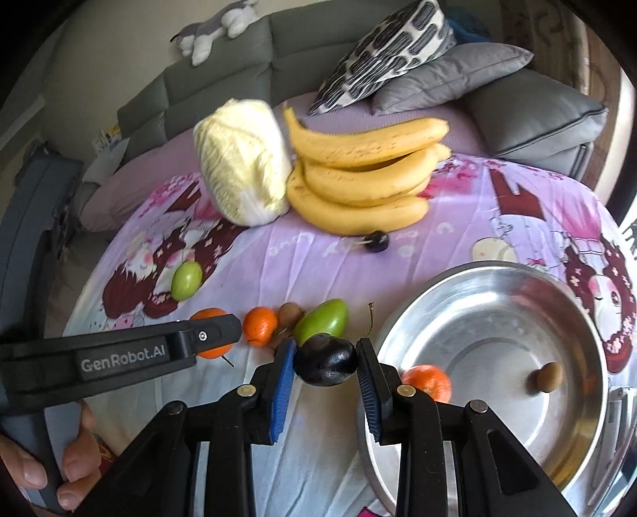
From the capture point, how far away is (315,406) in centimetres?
17.9

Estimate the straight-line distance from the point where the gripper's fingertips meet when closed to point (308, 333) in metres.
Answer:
0.063

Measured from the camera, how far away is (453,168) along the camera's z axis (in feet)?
1.007

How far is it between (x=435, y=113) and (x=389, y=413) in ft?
1.885

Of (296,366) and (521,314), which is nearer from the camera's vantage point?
(296,366)

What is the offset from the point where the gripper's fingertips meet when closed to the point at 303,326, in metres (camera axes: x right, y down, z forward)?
(-0.017, 0.001, 0.066)

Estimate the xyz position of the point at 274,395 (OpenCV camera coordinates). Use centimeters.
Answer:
(-1.6, 3.9, 7.5)

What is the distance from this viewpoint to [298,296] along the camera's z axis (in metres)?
0.242

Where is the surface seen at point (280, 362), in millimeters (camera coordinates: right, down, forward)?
(-17, 33, 94)

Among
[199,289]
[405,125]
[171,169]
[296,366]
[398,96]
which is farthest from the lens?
[171,169]

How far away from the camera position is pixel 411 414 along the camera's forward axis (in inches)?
2.51

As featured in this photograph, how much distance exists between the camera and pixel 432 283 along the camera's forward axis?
0.184 meters

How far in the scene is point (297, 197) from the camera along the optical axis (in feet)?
0.883

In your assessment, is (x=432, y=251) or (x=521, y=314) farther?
(x=432, y=251)

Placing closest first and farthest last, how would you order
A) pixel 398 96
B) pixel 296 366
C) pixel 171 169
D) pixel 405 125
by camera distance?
pixel 296 366 → pixel 405 125 → pixel 398 96 → pixel 171 169

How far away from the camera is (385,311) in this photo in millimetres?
210

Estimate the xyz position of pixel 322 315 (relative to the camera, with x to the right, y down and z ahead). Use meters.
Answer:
(-0.001, 0.029, 0.197)

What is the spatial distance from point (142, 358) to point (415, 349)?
0.183 m

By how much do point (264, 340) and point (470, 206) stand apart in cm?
28.1

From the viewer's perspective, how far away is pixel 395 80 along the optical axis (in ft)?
1.249

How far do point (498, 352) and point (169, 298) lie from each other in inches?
15.11

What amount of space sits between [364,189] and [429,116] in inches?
14.00

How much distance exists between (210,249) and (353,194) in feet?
0.695

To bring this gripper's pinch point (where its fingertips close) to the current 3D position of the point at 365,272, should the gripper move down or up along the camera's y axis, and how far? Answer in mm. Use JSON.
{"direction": "up", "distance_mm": 45}

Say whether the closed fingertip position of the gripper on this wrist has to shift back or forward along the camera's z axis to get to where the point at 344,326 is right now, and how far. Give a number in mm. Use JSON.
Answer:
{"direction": "forward", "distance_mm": 70}

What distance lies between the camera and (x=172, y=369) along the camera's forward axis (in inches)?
2.83
